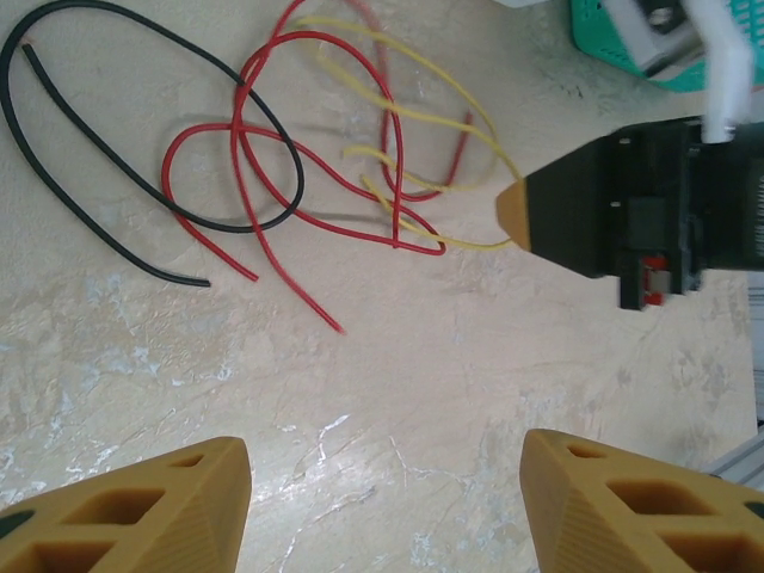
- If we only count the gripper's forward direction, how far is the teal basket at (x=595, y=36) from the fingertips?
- approximately 357 millimetres
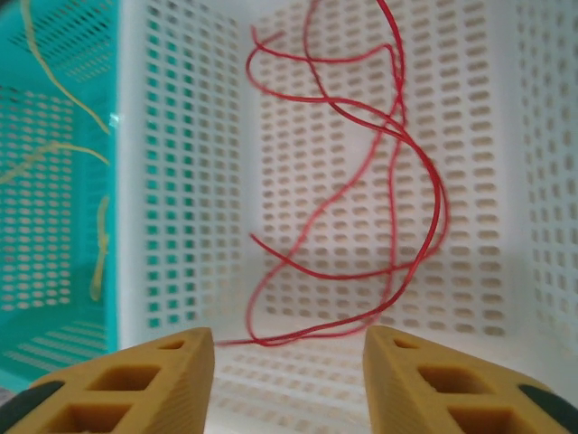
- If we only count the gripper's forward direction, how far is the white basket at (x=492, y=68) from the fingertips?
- approximately 164 millimetres
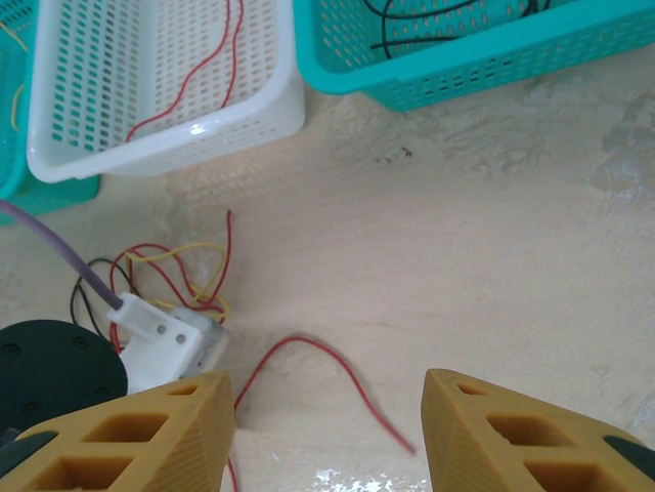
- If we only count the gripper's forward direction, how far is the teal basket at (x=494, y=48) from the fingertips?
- approximately 167 millimetres
